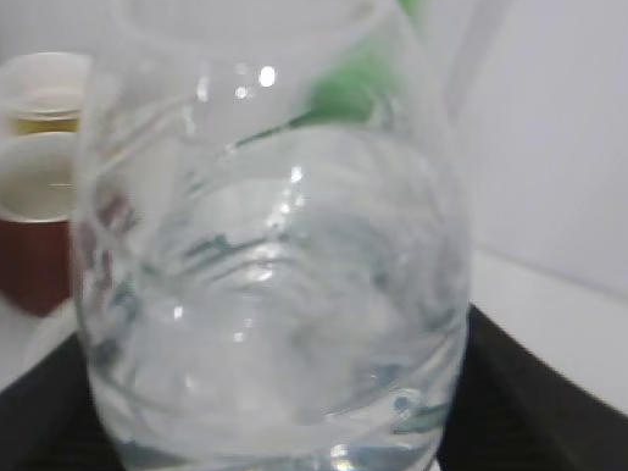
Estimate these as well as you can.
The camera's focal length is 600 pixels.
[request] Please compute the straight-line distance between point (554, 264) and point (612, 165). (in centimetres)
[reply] The distance is about 8.6 cm.
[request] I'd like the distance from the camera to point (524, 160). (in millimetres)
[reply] 413 mm or so.
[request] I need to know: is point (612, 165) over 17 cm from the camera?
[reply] yes
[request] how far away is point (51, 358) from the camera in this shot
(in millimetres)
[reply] I'd say 91 mm.
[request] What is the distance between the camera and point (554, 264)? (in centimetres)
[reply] Roughly 44.7 cm.
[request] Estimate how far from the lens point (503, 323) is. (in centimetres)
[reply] Around 40.8 cm.
